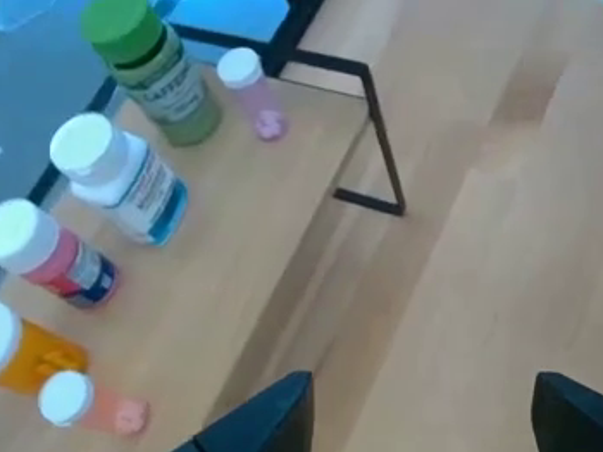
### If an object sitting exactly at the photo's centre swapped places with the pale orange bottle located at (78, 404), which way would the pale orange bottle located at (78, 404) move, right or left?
right

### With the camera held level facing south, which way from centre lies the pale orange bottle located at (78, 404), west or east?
east

